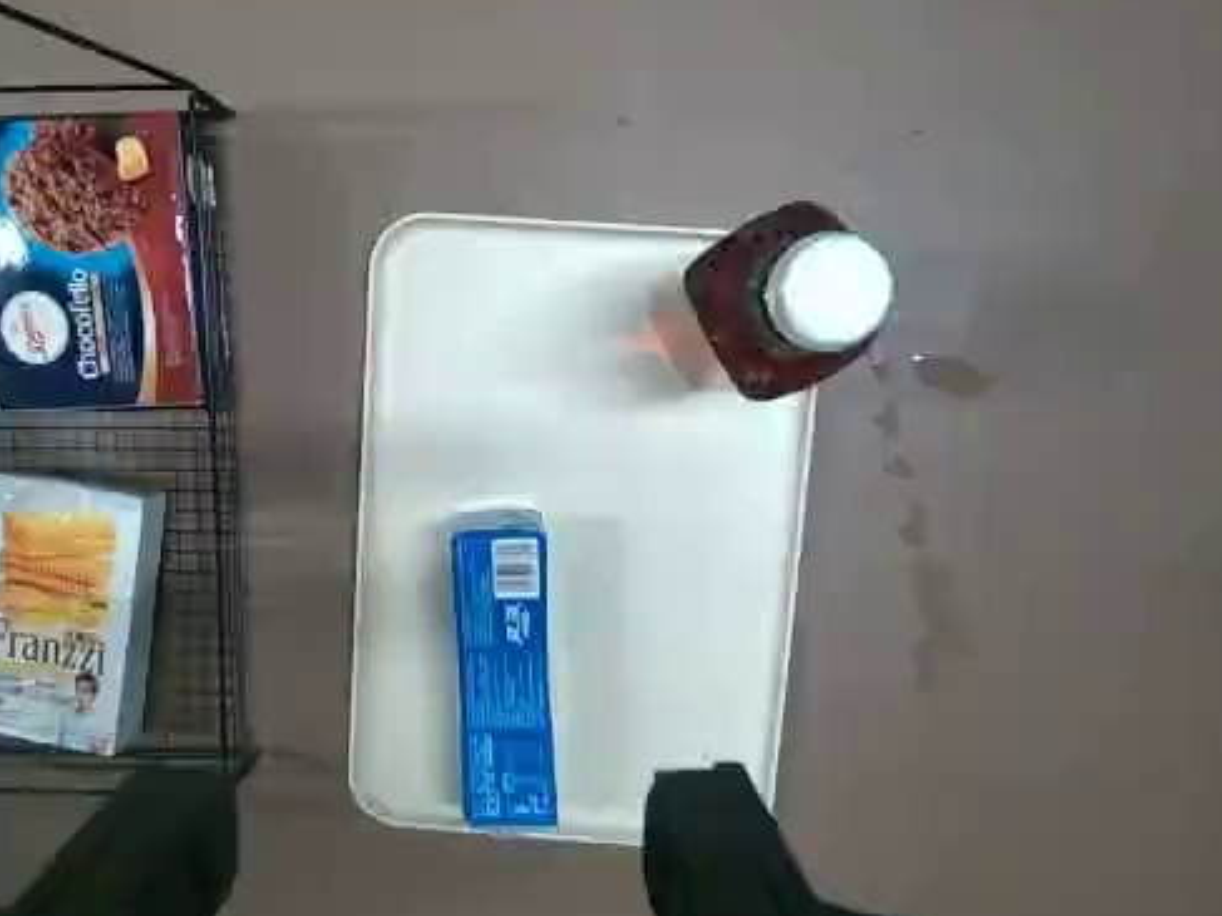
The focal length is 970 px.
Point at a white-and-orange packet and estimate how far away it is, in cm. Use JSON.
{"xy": [58, 611], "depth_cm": 56.0}
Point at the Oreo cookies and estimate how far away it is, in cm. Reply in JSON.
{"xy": [500, 673], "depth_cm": 54.7}
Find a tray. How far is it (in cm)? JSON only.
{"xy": [648, 623], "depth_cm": 59.6}
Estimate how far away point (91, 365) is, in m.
0.532
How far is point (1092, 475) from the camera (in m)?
0.576
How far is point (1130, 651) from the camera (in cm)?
58.9
